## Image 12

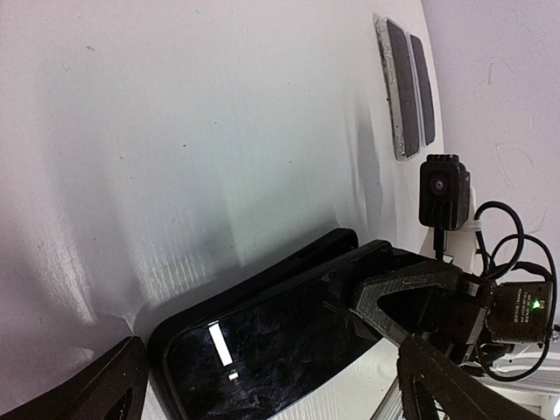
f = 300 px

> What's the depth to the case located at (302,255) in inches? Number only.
6.3
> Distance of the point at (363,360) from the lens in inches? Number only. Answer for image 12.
10.1
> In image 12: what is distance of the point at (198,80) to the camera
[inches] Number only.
4.3
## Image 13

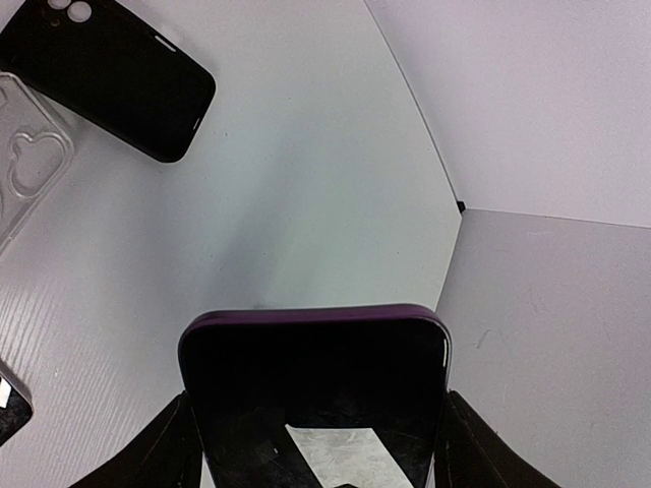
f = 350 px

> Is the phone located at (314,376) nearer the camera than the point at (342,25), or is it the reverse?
phone located at (314,376)
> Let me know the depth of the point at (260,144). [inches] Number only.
11.5
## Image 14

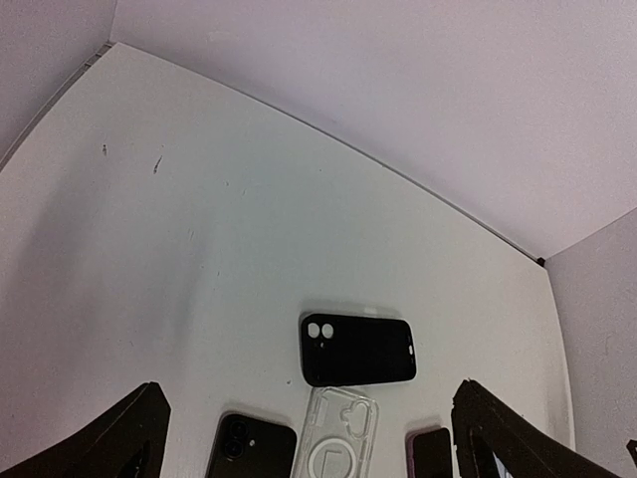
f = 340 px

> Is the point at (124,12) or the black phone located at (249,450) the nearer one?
black phone located at (249,450)
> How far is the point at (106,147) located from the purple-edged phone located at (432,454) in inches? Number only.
20.2
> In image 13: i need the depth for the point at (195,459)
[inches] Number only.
3.3
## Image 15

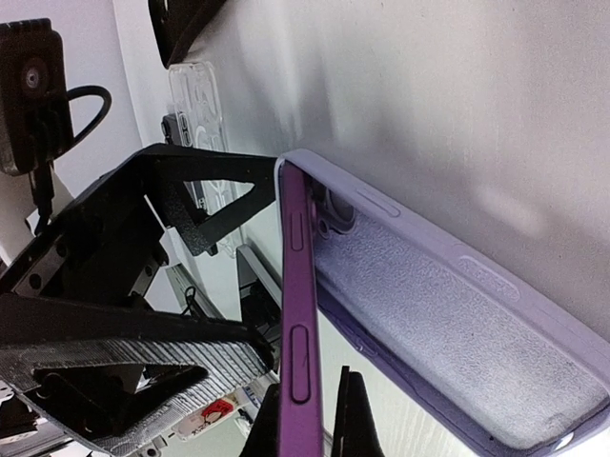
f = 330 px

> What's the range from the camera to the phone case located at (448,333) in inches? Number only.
4.2
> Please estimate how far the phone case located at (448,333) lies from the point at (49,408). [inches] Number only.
5.3
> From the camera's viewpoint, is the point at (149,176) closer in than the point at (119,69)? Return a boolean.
True
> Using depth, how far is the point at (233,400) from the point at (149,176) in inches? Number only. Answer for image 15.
31.5
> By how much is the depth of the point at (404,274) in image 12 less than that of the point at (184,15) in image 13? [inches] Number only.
2.1
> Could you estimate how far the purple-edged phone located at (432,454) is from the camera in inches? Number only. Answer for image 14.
12.9
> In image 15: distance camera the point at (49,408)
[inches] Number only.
2.7
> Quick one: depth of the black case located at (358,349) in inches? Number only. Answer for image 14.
14.0
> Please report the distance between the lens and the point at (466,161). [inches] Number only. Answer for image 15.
3.1
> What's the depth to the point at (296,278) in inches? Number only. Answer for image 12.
5.5
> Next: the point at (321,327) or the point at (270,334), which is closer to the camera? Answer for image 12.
point at (270,334)
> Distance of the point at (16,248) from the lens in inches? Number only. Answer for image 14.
8.8
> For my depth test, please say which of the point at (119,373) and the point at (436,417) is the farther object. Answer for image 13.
point at (119,373)
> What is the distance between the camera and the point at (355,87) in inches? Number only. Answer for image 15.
4.0
